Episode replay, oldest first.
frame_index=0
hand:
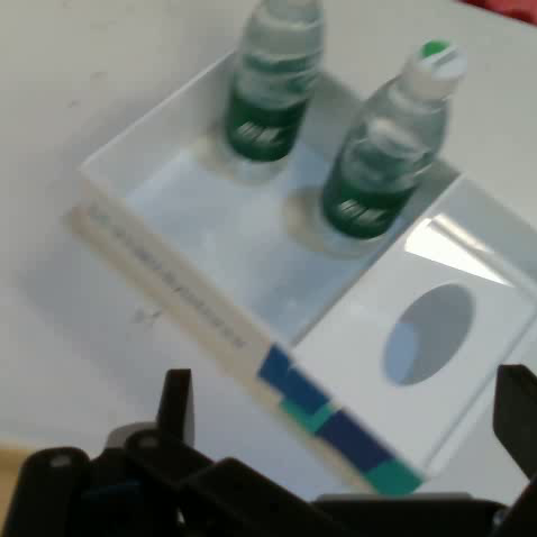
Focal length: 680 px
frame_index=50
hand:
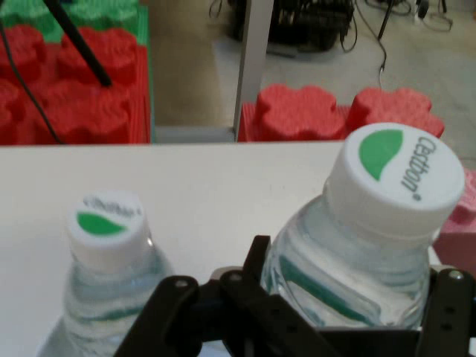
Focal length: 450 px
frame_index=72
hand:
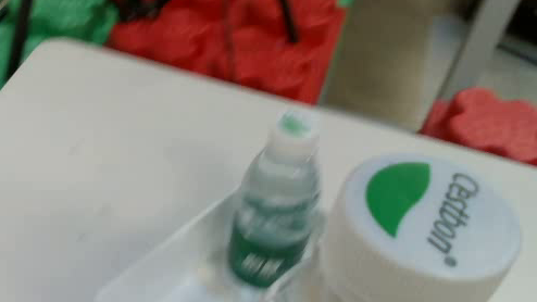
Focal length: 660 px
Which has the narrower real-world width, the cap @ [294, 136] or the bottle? cap
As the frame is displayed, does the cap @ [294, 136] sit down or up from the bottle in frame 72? up
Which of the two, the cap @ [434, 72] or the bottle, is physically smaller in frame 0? cap
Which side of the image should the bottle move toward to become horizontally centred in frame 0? left
